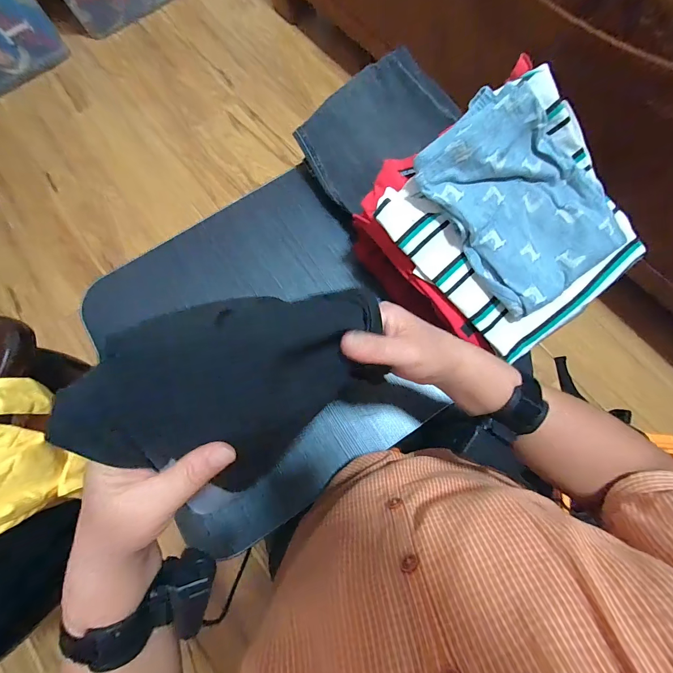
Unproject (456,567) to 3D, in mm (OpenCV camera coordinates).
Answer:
(76, 147, 214)

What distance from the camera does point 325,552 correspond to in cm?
27.2

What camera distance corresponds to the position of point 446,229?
0.394 m

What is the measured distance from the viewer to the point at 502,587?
0.644ft

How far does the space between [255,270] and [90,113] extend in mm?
1027

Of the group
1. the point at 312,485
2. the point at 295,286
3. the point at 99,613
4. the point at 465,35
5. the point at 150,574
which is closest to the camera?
the point at 99,613

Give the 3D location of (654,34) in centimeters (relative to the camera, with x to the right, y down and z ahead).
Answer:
(44.3, -42.1, 46.9)

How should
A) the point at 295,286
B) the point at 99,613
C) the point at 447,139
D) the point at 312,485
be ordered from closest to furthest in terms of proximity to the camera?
the point at 99,613 → the point at 447,139 → the point at 312,485 → the point at 295,286

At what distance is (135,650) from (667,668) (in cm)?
32.4

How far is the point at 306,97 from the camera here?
3.415 feet

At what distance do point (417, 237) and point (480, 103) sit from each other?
147 millimetres

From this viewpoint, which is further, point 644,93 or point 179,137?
point 179,137

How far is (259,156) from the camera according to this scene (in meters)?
1.004

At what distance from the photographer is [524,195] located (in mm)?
382

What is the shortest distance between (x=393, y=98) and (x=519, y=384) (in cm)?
47.2

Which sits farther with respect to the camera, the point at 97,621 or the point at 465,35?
the point at 465,35

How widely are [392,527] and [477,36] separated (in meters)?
0.859

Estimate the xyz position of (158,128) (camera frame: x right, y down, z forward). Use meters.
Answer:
(-0.529, -0.621, 1.005)

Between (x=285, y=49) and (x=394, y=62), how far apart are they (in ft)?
2.574

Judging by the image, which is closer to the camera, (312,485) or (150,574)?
(150,574)

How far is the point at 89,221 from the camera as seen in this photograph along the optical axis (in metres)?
0.963

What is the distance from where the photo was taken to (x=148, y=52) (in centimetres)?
109.9

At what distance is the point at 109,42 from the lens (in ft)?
3.643
